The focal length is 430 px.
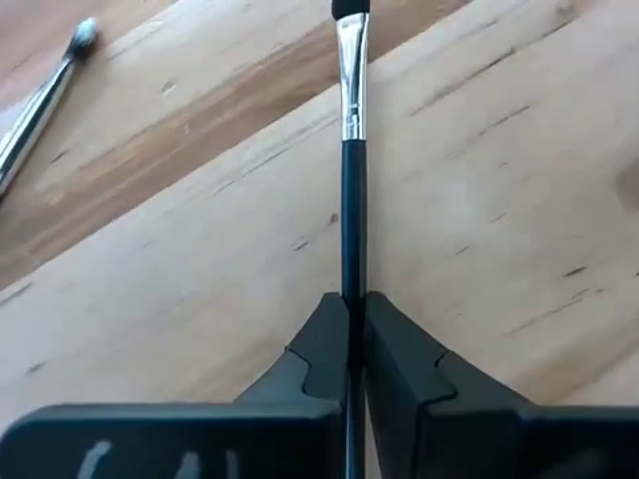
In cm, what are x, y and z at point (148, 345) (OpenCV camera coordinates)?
(-4.3, 2.7, 10.8)

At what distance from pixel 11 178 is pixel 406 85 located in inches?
4.05

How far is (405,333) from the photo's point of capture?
3.24 inches

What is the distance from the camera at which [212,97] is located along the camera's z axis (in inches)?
4.14

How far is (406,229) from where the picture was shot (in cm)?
10.1

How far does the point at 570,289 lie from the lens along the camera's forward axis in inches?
3.83

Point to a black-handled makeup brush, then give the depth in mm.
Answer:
[352, 173], 100 mm

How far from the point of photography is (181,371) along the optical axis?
10.7 cm

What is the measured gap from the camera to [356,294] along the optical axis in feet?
0.329

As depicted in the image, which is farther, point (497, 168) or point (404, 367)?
point (497, 168)

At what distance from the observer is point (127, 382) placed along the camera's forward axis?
10.8 centimetres

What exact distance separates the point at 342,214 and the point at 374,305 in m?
0.022

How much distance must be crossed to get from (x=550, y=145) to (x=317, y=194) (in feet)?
0.178

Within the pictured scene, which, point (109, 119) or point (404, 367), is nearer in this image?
point (404, 367)

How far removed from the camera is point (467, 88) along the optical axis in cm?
9.9

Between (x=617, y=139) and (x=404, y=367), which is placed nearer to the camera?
(x=404, y=367)

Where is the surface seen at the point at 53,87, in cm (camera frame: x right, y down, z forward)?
(-6.8, -3.9, 10.9)

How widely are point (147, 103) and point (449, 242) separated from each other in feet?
0.266
